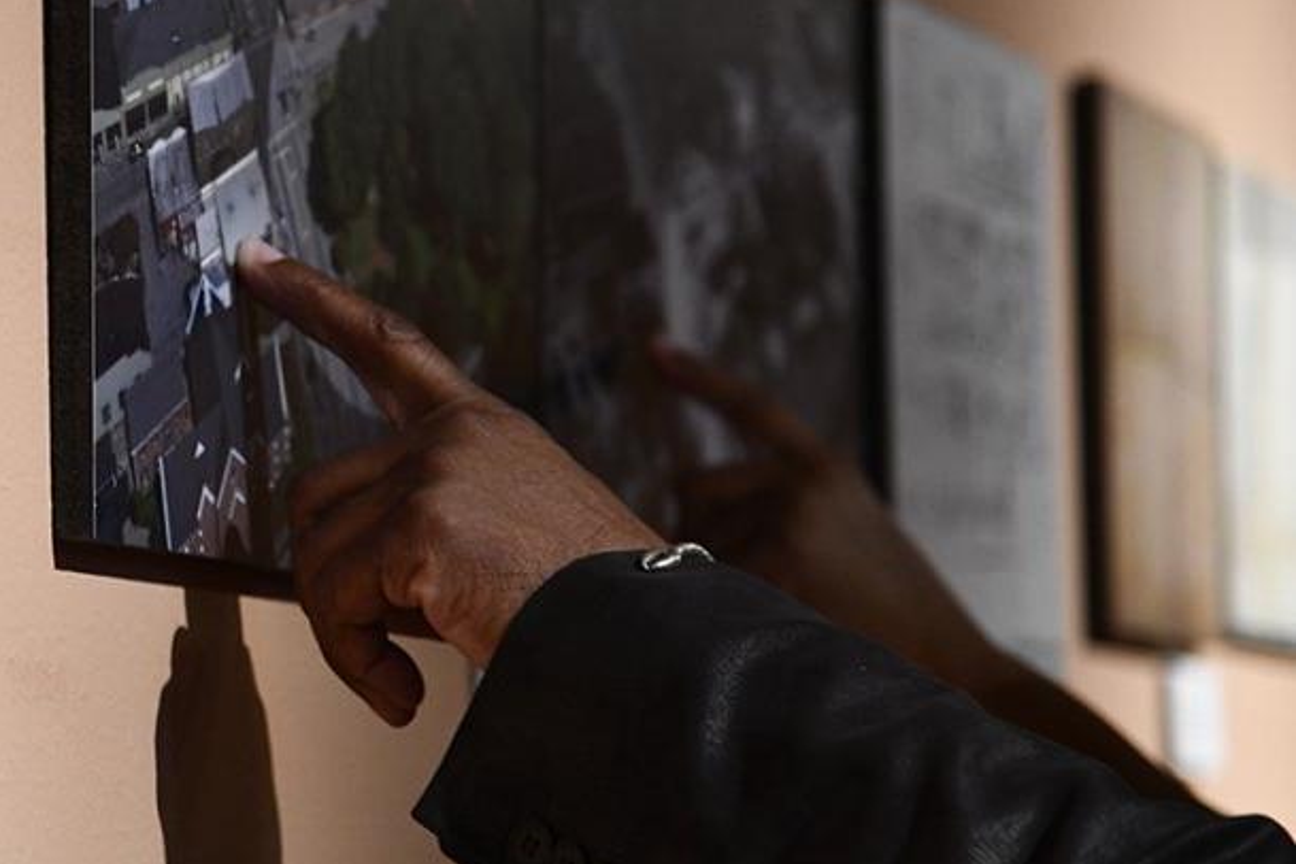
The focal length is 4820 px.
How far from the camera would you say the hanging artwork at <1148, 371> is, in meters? 3.057 m
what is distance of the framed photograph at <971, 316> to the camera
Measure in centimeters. 275.5 cm
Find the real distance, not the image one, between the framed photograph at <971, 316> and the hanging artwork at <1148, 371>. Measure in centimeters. 34.5 cm
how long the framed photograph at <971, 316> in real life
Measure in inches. 14.6 in
